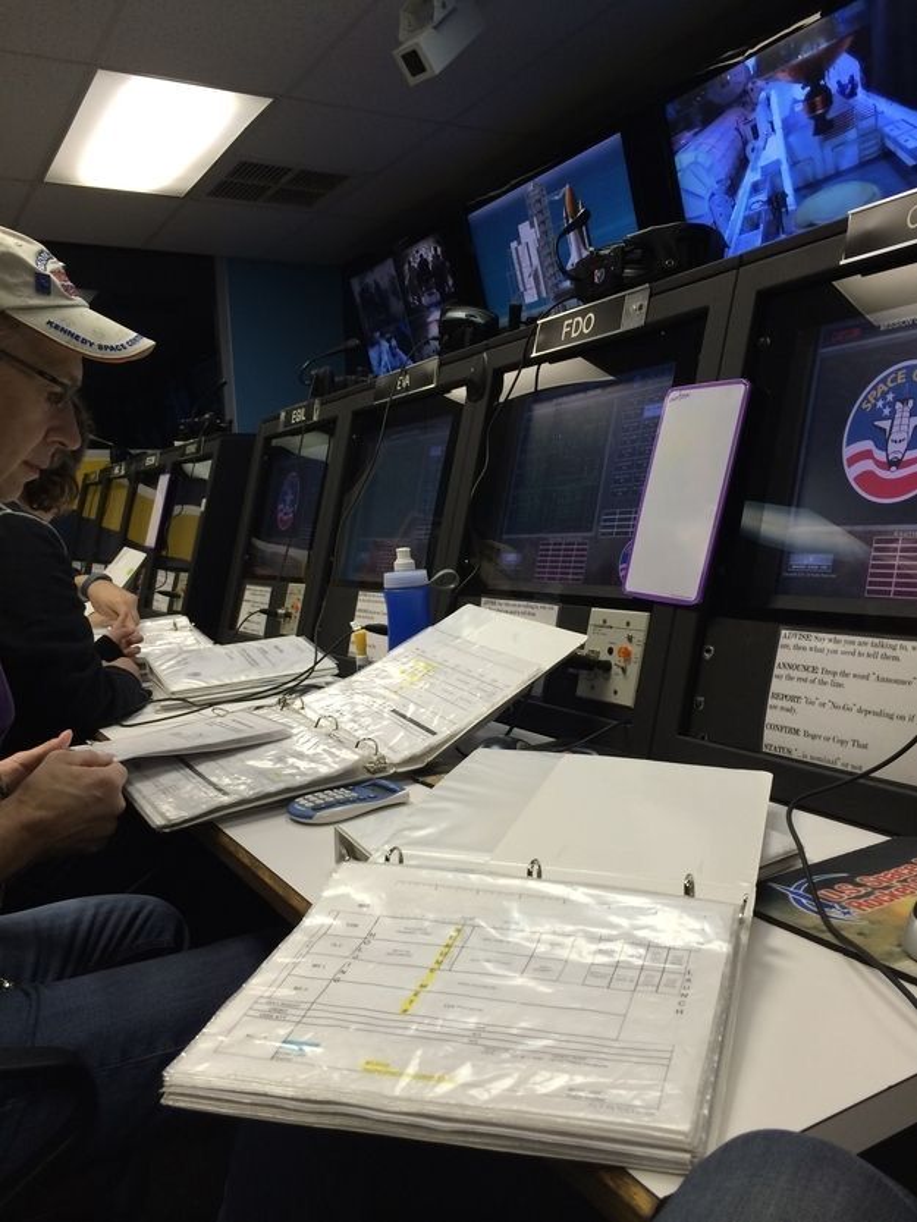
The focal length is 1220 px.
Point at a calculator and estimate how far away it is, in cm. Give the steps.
Position in the image: (346, 801)
Opposite edges: (288, 811), (407, 789)
Size in the image = √((407 − 288)² + (811 − 789)²) = 121 px
True size ≈ 12.7 cm
Depth = focal length × true size ÷ size in the image = 1220 × 12.7 ÷ 121 = 128.0 cm
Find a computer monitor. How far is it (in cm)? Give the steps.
Position in the image: (570, 480)
Opposite edges: (520, 591), (611, 377)
Size in the image = √((611 − 520)² + (591 − 377)²) = 233 px
True size ≈ 31.5 cm
Depth = focal length × true size ÷ size in the image = 1220 × 31.5 ÷ 233 = 164.9 cm
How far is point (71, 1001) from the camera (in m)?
1.235
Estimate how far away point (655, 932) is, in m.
0.950
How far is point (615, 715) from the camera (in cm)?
145.8
